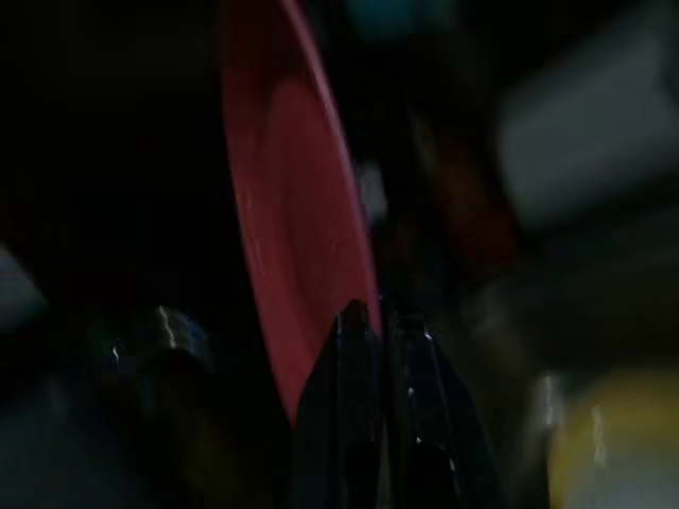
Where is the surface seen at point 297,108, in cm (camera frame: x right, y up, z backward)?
(-1.8, 5.5, -16.5)

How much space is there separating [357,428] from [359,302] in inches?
1.36

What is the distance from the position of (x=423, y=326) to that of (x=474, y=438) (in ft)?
0.086

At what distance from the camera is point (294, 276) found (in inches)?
8.28

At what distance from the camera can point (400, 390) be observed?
74 millimetres

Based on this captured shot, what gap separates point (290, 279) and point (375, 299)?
120 millimetres

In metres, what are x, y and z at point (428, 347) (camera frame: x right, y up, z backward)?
(0.016, -0.018, -0.083)

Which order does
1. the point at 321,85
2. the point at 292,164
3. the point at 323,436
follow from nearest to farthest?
the point at 323,436, the point at 321,85, the point at 292,164

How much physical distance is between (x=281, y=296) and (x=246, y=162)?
0.233ft

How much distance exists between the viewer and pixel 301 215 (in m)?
0.186

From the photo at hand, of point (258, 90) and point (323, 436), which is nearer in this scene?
point (323, 436)

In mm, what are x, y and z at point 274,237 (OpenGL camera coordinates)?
(-36, 8, -222)

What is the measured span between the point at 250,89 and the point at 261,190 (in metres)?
0.048

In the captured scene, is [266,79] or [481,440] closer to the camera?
[481,440]

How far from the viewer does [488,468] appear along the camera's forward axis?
6.7 cm

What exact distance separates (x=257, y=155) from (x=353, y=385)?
0.524ft

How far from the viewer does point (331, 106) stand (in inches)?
4.20

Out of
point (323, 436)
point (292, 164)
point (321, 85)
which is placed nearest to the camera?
point (323, 436)

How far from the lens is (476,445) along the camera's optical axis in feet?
0.226

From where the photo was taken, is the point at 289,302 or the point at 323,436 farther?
the point at 289,302

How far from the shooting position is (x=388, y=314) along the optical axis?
0.313ft

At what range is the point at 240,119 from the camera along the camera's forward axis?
0.211 metres

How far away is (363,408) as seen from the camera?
73mm
